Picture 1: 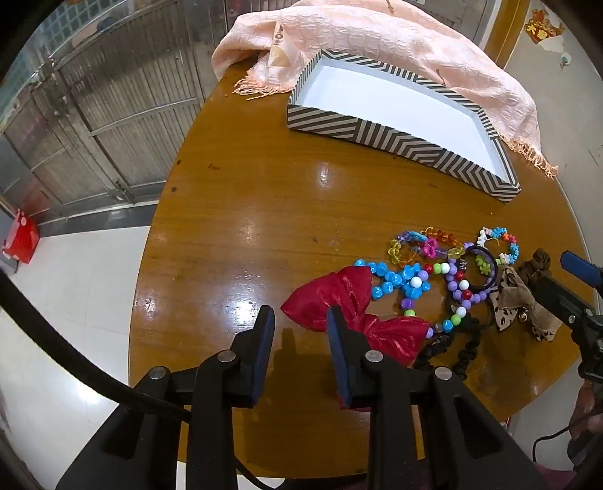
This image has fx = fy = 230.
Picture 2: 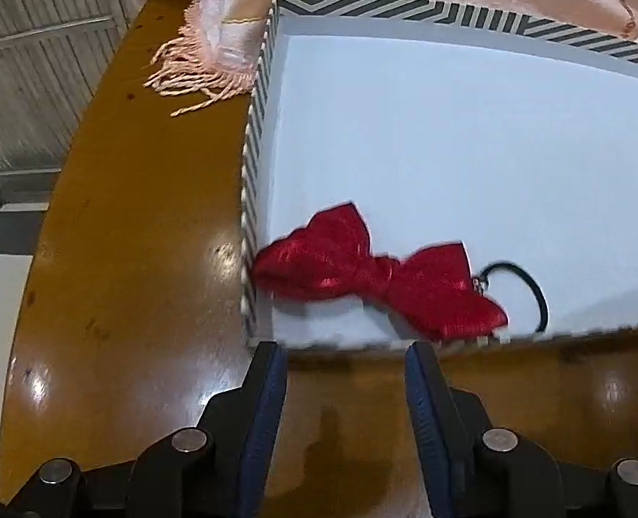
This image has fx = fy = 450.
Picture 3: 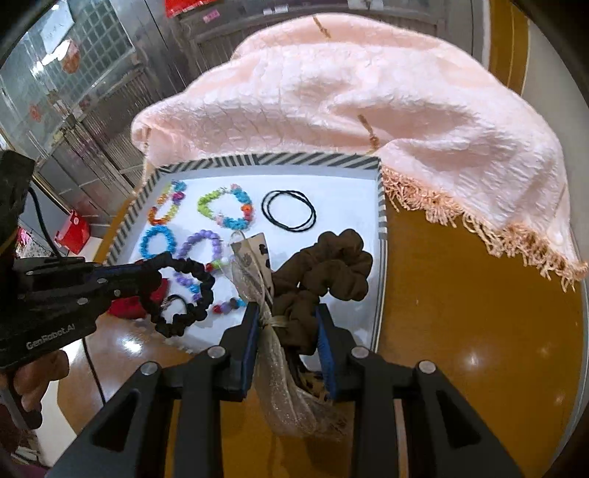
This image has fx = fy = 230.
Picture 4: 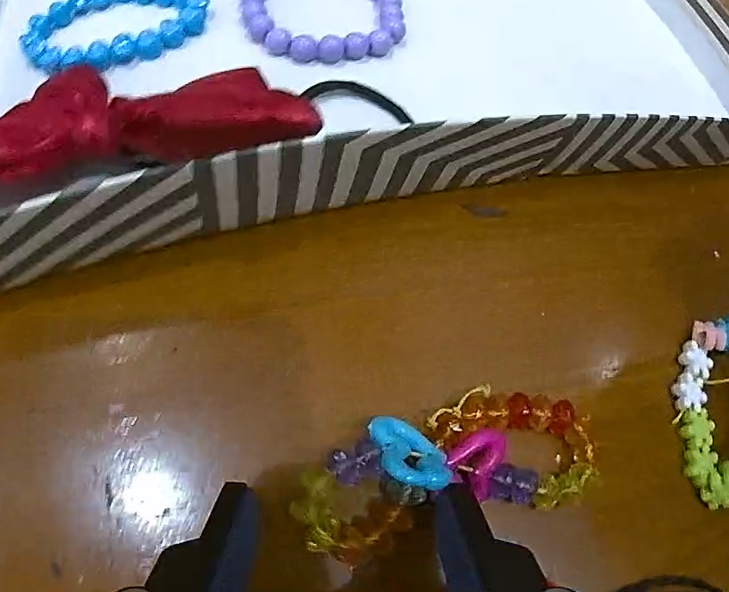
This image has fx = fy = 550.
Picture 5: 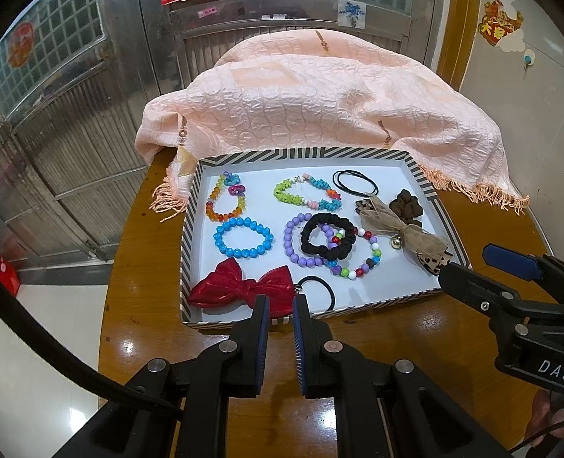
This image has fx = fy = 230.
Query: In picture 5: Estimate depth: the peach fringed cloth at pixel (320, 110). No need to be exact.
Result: Roughly 31 cm from the viewpoint.
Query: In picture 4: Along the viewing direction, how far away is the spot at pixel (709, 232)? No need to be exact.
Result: 18 cm.
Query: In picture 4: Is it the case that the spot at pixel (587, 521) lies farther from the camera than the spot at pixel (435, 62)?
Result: No.
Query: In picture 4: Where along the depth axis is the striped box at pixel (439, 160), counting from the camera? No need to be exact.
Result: It's about 14 cm away.
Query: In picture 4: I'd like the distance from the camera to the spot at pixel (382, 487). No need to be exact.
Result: Looks like 13 cm.
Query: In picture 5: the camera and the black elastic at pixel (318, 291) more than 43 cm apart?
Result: No.
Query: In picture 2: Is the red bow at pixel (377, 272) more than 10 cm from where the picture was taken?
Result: Yes.
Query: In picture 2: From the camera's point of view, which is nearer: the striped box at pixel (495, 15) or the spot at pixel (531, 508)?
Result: The spot at pixel (531, 508) sits closer.
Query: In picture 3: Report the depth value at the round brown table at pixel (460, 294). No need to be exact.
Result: Estimated at 17 cm.
